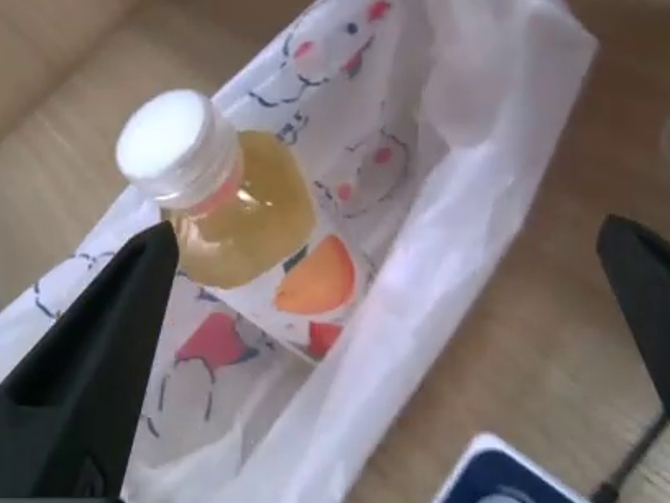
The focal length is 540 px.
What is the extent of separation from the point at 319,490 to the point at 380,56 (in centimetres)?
18.8

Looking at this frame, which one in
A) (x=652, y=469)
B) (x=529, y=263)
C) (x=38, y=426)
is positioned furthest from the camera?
(x=529, y=263)

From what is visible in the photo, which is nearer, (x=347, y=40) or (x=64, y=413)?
(x=64, y=413)

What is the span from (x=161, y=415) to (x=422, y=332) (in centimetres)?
15.3

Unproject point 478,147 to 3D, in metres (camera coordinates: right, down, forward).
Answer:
(0.056, -0.041, 0.208)

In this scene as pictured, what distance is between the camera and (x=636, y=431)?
21.9 centimetres

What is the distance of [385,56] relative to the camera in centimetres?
24.7

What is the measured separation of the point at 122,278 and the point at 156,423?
0.674 ft

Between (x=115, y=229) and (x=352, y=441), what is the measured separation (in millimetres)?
136

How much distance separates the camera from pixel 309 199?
216 mm

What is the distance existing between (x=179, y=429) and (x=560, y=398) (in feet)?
0.63

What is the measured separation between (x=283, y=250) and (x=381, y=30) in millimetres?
113

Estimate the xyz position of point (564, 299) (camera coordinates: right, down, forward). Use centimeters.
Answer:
(11.3, 2.4, 26.0)

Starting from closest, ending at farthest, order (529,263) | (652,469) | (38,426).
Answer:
1. (38,426)
2. (652,469)
3. (529,263)

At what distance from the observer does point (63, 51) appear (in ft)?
1.93

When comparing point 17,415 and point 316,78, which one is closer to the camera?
point 17,415

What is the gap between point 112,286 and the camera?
3.92 inches

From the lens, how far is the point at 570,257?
27.2 centimetres

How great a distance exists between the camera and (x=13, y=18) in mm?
548

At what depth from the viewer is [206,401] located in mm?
290

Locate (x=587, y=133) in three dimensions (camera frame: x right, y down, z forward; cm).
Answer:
(14.6, -6.8, 30.9)

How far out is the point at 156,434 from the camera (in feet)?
0.92

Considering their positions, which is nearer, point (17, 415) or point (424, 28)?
point (17, 415)
